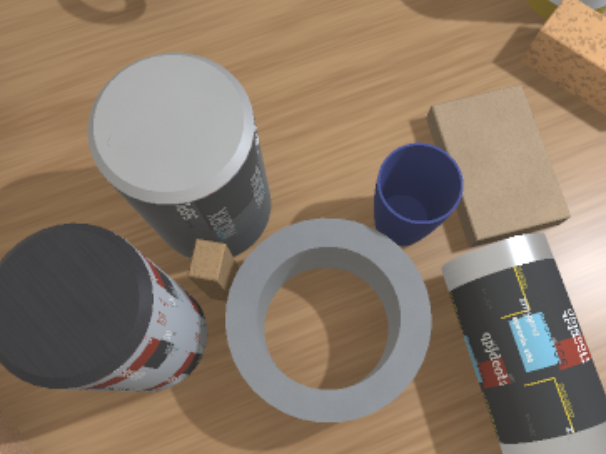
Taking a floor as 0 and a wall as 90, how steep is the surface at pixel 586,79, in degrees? 90
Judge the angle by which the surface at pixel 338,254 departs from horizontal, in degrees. 89
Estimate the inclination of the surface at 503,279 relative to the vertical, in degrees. 70
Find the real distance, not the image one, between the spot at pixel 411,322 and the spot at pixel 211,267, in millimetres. 107
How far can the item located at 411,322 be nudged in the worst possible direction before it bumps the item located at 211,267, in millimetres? 4
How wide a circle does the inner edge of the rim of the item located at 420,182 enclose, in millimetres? 43
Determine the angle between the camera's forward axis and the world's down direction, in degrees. 18
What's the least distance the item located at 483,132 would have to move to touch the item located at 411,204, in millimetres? 17
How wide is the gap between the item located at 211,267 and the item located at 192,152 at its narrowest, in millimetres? 3
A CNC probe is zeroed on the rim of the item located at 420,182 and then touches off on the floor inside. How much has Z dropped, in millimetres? 59
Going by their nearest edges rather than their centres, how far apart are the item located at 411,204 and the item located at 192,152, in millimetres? 61
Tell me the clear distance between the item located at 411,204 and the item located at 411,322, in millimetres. 7
